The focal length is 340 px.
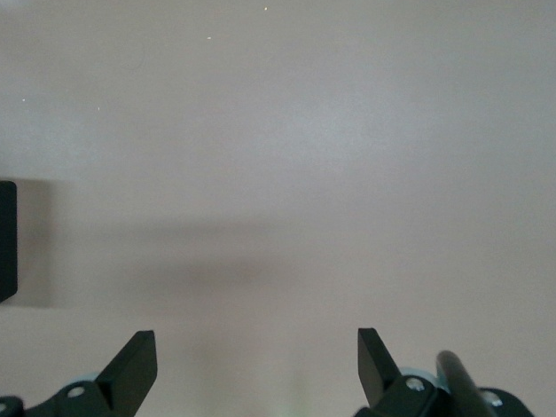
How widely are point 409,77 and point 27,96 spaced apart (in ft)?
2.263

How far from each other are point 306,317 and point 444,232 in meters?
0.310

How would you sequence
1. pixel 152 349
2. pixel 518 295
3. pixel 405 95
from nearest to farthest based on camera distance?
pixel 152 349
pixel 405 95
pixel 518 295

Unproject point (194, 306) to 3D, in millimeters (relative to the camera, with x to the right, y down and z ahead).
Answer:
(-161, 190, 664)

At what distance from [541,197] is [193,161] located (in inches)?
25.81

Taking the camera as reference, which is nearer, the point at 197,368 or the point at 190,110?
the point at 190,110

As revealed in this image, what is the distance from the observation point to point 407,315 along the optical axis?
66.6 centimetres

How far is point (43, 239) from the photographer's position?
0.648 m

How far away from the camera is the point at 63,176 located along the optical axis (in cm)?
63.4

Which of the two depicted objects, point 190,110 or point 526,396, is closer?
point 190,110

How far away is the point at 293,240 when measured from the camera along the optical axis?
2.130 ft

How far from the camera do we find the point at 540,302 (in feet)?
2.176

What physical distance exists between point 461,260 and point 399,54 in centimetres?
40.1

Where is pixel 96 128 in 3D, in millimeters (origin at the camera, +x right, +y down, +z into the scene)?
(-332, -147, 625)

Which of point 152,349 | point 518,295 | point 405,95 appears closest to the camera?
point 152,349

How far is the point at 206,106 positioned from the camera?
2.038 feet

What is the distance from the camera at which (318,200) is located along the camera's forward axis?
0.641m

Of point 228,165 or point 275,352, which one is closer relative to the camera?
point 228,165

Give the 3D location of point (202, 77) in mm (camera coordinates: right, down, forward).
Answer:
(-135, -235, 615)

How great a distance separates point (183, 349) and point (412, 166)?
56.5cm

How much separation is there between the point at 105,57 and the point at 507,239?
0.819 m

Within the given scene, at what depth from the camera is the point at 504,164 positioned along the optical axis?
63.2 cm

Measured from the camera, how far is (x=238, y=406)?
0.689m
